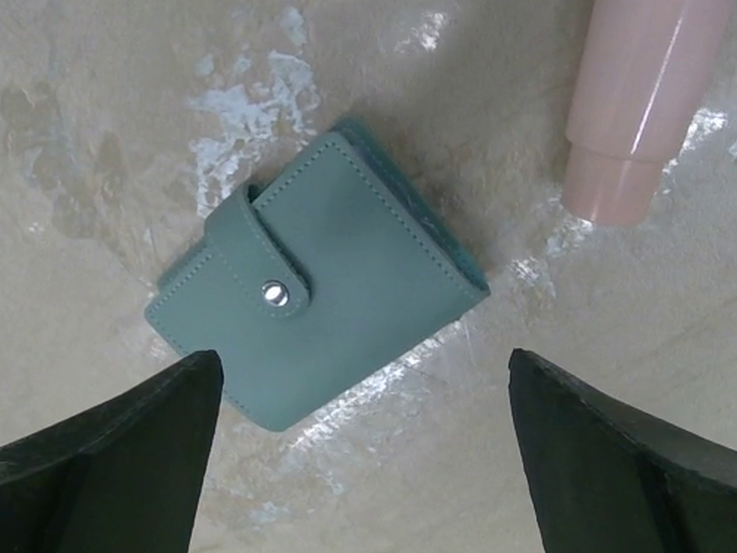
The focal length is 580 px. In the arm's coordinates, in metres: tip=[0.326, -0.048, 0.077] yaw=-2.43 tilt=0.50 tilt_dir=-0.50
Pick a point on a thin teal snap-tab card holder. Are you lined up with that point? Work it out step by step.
Thin teal snap-tab card holder: at (322, 272)
Spot straight below the gripper: (391, 294)
Offset right in the image ≈ -0.023 m
Offset up in the image ≈ 0.007 m
Image right, in the arm's axes = (cos(yaw), sin(yaw)) = (cos(-2.43), sin(-2.43)) = (-0.757, -0.653)
Image up, in the arm's axes = (-sin(yaw), cos(yaw)) = (0.653, -0.757)
Move = offset right * image right + offset up * image up = -0.023 * (-0.757, -0.653) + 0.007 * (0.653, -0.757) = (0.022, 0.010) m
Goal = tip + move = (0.326, -0.048) + (0.022, 0.010) = (0.348, -0.038) m
Distance to move = sqrt(0.022^2 + 0.010^2) = 0.024 m
Lined up (within 0.02 m)? 0.024 >= 0.02, so no
